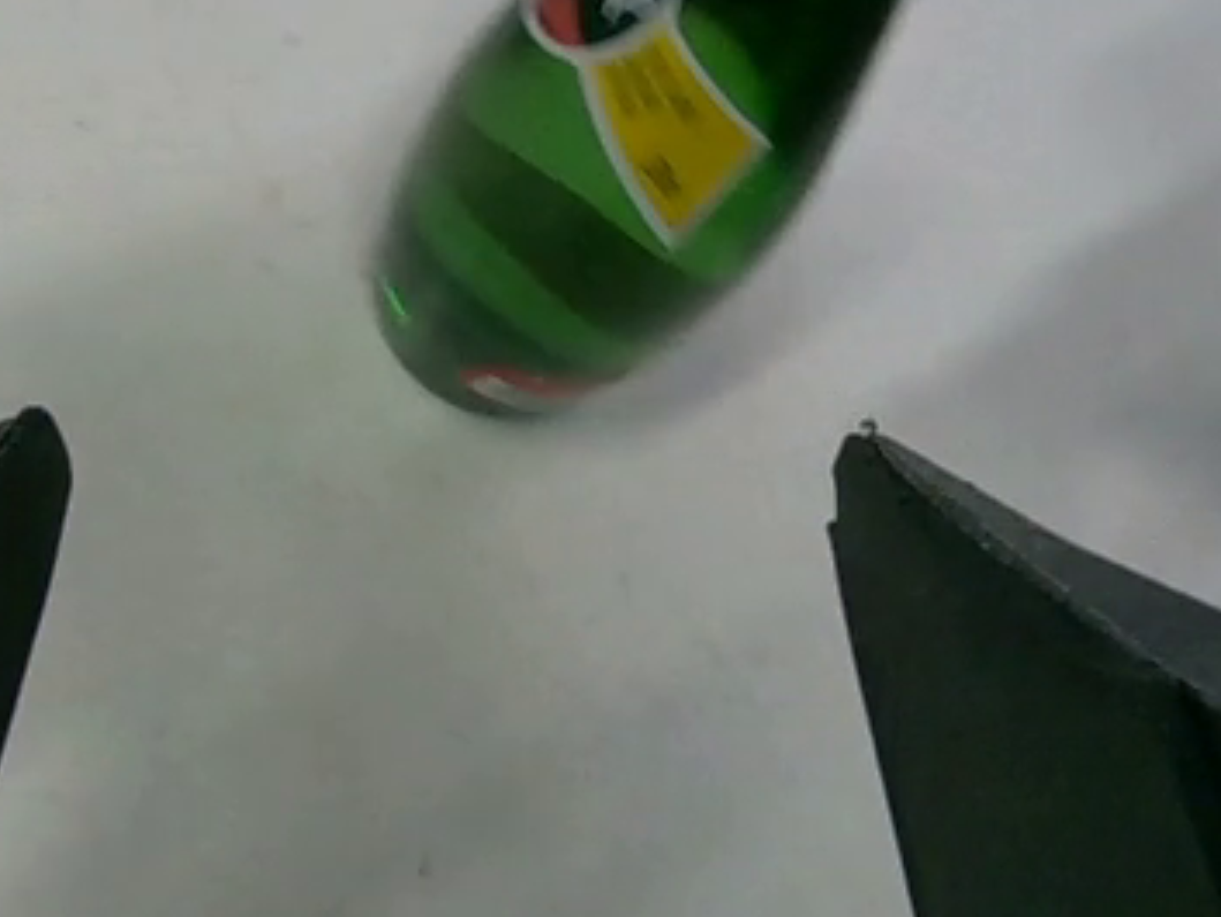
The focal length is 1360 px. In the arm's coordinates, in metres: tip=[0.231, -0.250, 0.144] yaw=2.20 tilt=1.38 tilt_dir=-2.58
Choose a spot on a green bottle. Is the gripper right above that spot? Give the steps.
Green bottle: at (634, 129)
Going straight down, the gripper lands at: (226, 689)
Offset right in the picture ≈ 0.040 m
Offset up in the picture ≈ 0.072 m
Picture right, in the arm's axes = (cos(yaw), sin(yaw)) = (cos(2.20), sin(2.20)) = (-0.589, 0.808)
Picture up, in the arm's axes = (-sin(yaw), cos(yaw)) = (-0.808, -0.589)
Move = offset right × picture right + offset up × picture up = 0.040 × (-0.589, 0.808) + 0.072 × (-0.808, -0.589) = (-0.082, -0.010) m
Target = tip + move = (0.231, -0.250) + (-0.082, -0.010) = (0.149, -0.260) m
Length of the move = √((-0.082)² + (-0.010)²) = 0.083 m
Lined up (within 0.02 m)? 0.083 ≥ 0.02, so no
